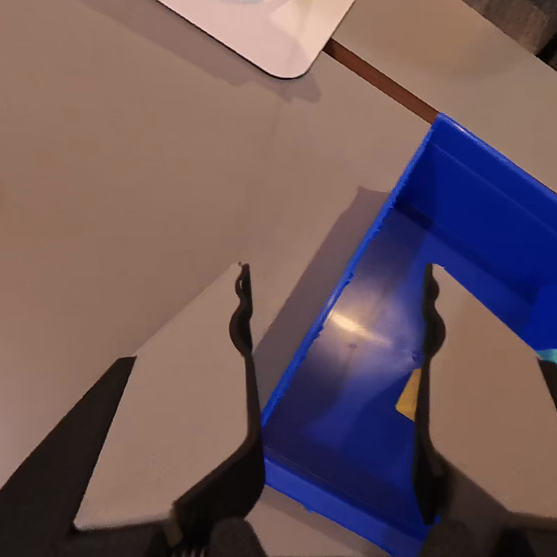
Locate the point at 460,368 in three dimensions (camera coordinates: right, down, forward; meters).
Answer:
(0.040, 0.020, 0.083)

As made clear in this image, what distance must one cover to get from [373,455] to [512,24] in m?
1.791

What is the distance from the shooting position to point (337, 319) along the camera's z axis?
1.188ft

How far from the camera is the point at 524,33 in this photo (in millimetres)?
1510

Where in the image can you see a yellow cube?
[409,398]

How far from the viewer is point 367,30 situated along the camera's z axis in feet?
1.481

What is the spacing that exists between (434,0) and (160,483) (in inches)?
22.74

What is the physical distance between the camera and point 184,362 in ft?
0.305

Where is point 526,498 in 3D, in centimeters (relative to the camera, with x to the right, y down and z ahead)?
(3.8, 3.4, 5.7)

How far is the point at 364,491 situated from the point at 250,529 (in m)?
0.314

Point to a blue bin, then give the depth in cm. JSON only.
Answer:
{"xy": [514, 218], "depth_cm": 34.2}

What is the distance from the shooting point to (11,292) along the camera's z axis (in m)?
0.335

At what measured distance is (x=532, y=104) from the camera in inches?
18.29

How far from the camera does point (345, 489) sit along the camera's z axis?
12.83 inches

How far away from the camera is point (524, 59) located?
18.97 inches

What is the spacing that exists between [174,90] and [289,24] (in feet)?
0.449
